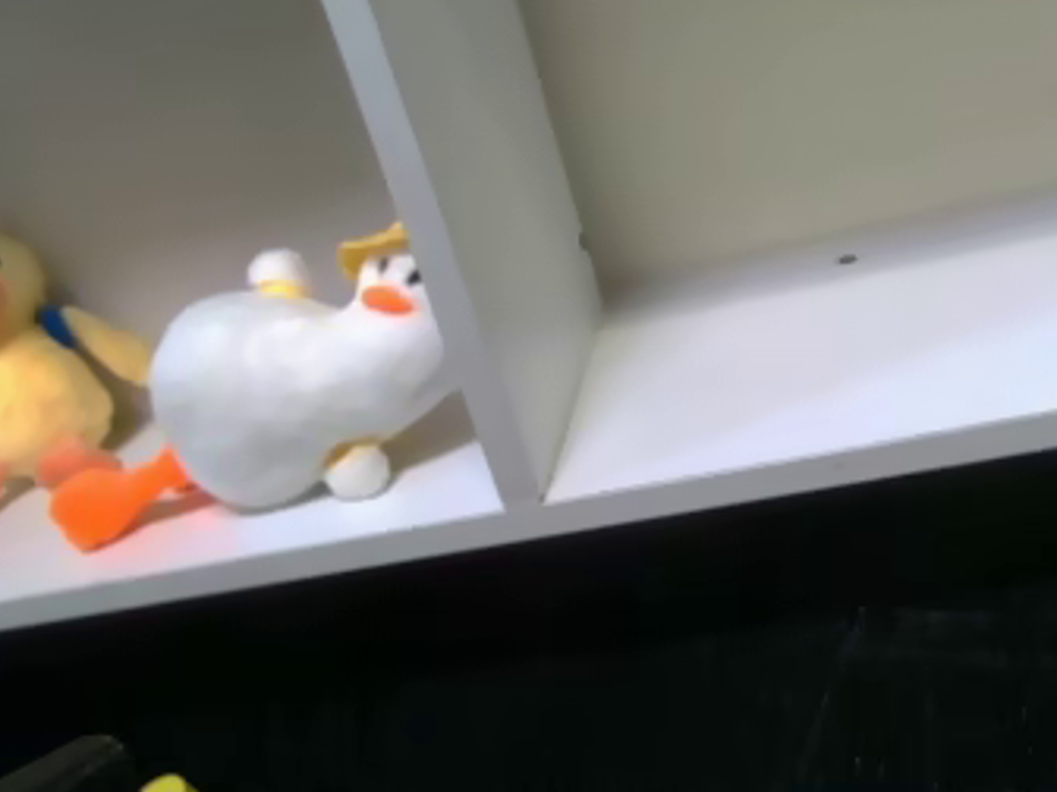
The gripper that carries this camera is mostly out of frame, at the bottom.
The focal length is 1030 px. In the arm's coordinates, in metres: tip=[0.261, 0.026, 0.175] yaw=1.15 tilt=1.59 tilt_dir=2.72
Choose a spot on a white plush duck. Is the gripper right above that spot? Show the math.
White plush duck: at (294, 381)
Where the gripper would land: below the image
Offset right in the image ≈ -0.130 m
Offset up in the image ≈ 0.236 m
Image right, in the arm's axes = (cos(yaw), sin(yaw)) = (cos(1.15), sin(1.15)) = (0.408, 0.913)
Image up, in the arm's axes = (-sin(yaw), cos(yaw)) = (-0.913, 0.408)
Move = offset right · image right + offset up · image up = -0.130 · (0.408, 0.913) + 0.236 · (-0.913, 0.408) = (-0.269, -0.022) m
New position = tip + move = (0.261, 0.026) + (-0.269, -0.022) = (-0.008, 0.004) m
Length of the move = √((-0.269)² + (-0.022)²) = 0.270 m
Lined up (within 0.02 m)? 0.270 ≥ 0.02, so no
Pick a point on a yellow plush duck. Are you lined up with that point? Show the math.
Yellow plush duck: at (20, 391)
Where the gripper would land: below the image
Offset right in the image ≈ -0.282 m
Offset up in the image ≈ 0.315 m
Image right, in the arm's axes = (cos(yaw), sin(yaw)) = (cos(1.15), sin(1.15)) = (0.408, 0.913)
Image up, in the arm's axes = (-sin(yaw), cos(yaw)) = (-0.913, 0.408)
Move = offset right · image right + offset up · image up = -0.282 · (0.408, 0.913) + 0.315 · (-0.913, 0.408) = (-0.403, -0.129) m
New position = tip + move = (0.261, 0.026) + (-0.403, -0.129) = (-0.142, -0.103) m
Length of the move = √((-0.403)² + (-0.129)²) = 0.423 m
Lined up (within 0.02 m)? 0.423 ≥ 0.02, so no
